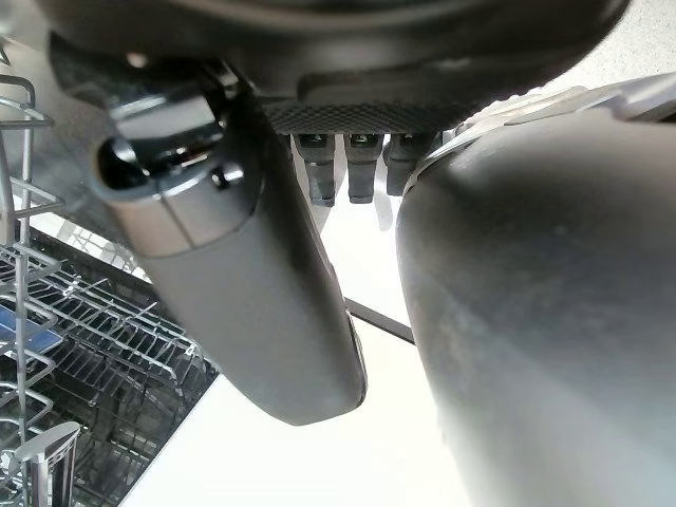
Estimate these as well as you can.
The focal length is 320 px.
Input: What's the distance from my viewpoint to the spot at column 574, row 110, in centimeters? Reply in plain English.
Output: Its depth is about 10.2 centimeters.
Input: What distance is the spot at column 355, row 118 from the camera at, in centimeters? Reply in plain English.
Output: It's 7.6 centimeters away.
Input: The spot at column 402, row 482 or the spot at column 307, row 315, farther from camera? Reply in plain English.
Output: I'd go with the spot at column 402, row 482.
